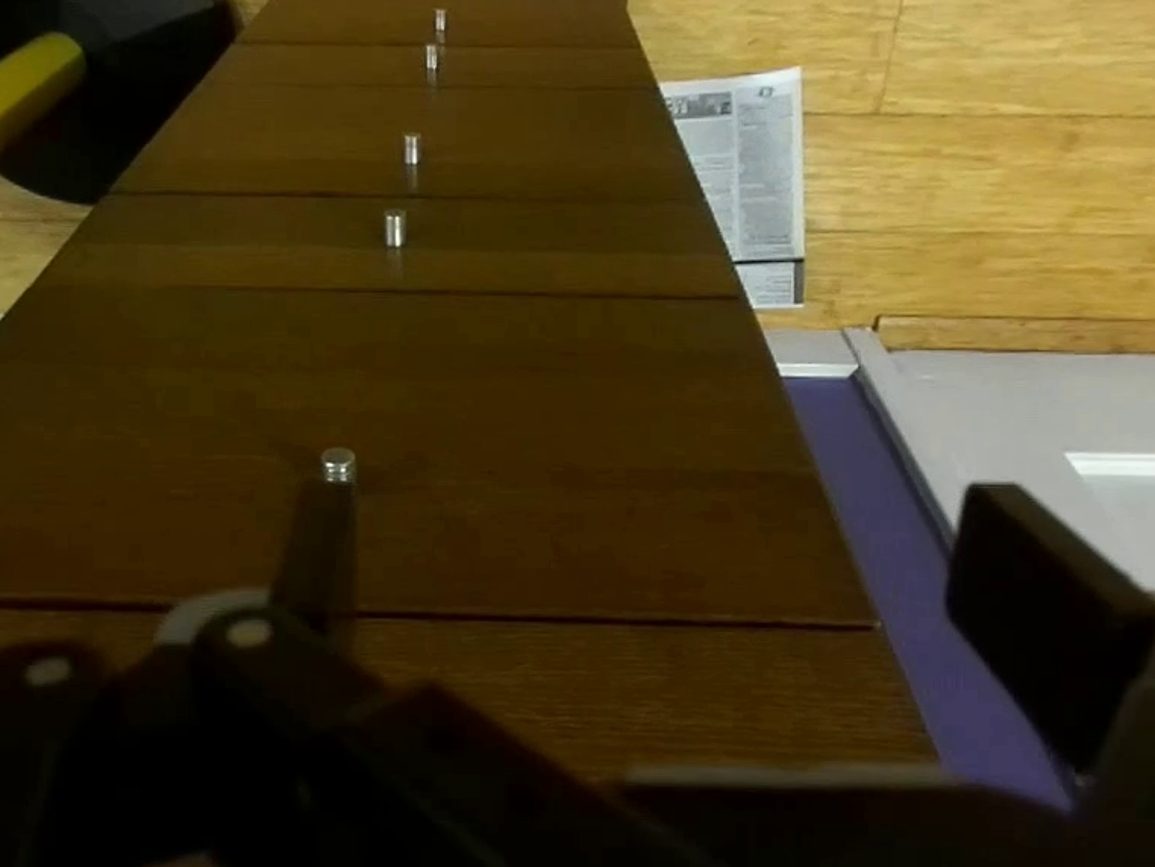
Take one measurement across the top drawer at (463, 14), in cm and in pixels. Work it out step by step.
Physical size ≈ 34.7 cm
Edges: (260, 13), (628, 16)
Apparent size = √((628 − 260)² + (16 − 13)²) = 368 px
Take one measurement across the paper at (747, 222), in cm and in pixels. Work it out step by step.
Physical size ≈ 27.5 cm
Edges: (730, 78), (757, 307)
Apparent size = √((757 − 730)² + (307 − 78)²) = 231 px
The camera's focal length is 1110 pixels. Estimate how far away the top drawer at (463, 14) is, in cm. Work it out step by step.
Distance from the camera = focal length × physical size / apparent size = 1110 × 34.7 / 368 = 104.7 cm
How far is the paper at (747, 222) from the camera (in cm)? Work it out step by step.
Distance from the camera = focal length × physical size / apparent size = 1110 × 27.5 / 231 = 132.1 cm
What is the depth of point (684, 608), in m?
0.348
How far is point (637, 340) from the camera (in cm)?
50.1
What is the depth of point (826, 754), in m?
0.299
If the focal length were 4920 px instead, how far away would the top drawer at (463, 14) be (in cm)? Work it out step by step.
Distance from the camera = focal length × physical size / apparent size = 4920 × 34.7 / 368 = 463.9 cm
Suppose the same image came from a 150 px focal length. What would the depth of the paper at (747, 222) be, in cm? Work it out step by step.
Distance from the camera = focal length × physical size / apparent size = 150 × 27.5 / 231 = 17.9 cm
